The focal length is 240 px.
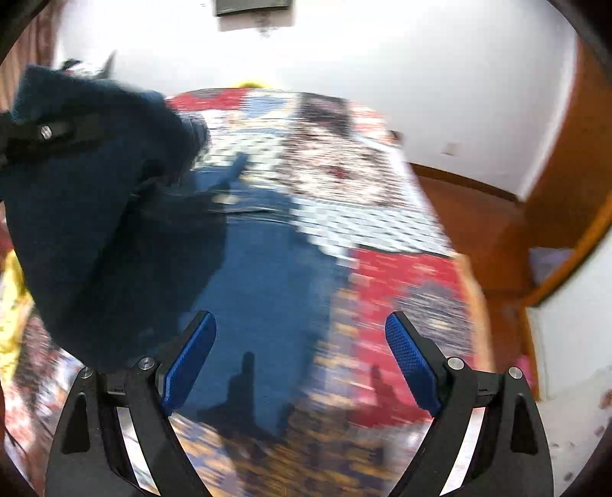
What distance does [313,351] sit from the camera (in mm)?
195

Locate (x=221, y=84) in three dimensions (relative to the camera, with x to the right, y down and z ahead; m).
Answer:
(-0.452, -0.982, 1.053)

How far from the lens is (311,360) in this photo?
18.9cm

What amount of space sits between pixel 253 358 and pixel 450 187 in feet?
5.536

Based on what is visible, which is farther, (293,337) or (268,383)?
(293,337)

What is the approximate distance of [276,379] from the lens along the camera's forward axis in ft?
0.582

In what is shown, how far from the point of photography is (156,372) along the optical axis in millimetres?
62

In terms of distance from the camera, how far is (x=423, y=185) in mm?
1335

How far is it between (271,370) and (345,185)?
333mm

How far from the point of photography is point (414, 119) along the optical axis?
1.119 metres

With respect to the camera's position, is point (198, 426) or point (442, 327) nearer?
point (198, 426)

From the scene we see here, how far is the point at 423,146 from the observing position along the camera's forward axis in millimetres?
1253

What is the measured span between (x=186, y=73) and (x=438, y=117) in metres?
1.533

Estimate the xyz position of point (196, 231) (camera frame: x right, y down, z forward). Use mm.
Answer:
(-121, -26, 257)

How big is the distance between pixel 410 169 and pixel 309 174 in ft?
4.255

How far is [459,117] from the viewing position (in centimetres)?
101.9

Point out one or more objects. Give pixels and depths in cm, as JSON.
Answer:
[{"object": "patchwork bedcover", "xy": [402, 275], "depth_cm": 26.1}]

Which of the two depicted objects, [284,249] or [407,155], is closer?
[284,249]
